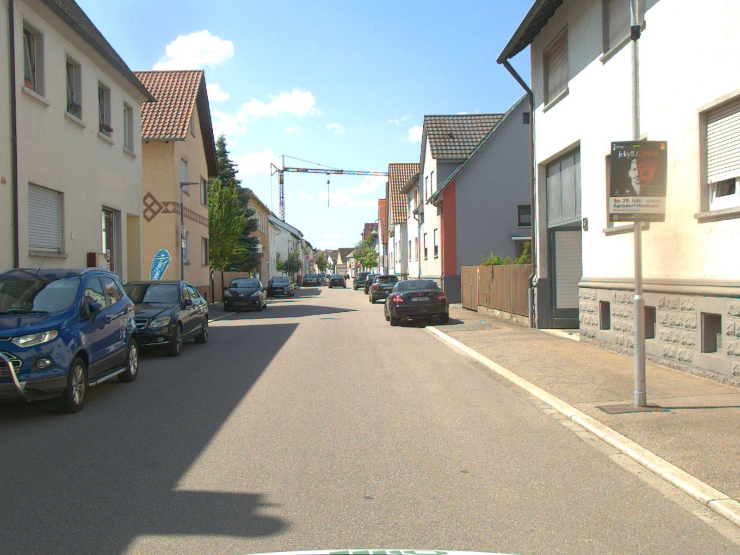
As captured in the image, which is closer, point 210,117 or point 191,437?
point 191,437

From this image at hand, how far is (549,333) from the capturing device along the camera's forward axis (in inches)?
695

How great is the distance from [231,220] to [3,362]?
3588 centimetres

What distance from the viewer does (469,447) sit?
6819 millimetres

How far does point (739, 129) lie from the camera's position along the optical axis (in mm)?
9591

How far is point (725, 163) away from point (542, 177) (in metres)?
9.28

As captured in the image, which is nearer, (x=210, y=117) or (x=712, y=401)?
(x=712, y=401)

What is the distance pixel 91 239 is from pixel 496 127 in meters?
21.8

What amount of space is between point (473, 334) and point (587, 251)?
377cm

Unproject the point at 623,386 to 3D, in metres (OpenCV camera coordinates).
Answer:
(3.24, 1.33, 9.65)

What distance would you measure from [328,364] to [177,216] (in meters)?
17.6

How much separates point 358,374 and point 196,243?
2337 centimetres

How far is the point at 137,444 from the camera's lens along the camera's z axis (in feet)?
23.0

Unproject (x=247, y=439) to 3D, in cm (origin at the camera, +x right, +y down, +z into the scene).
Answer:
(-116, 146, 704)

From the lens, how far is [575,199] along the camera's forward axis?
1681 centimetres

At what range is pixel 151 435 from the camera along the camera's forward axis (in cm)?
731

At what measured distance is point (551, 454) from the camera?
658 cm

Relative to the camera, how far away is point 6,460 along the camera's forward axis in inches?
256

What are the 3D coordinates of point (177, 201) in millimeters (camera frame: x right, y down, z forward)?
(-7528, -2845, 29030)

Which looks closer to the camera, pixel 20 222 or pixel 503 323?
pixel 20 222

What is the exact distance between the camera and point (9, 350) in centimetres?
795

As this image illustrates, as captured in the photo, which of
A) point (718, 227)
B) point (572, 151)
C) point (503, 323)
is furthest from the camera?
point (503, 323)

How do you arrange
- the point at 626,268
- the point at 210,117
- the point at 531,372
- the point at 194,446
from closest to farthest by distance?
the point at 194,446, the point at 531,372, the point at 626,268, the point at 210,117
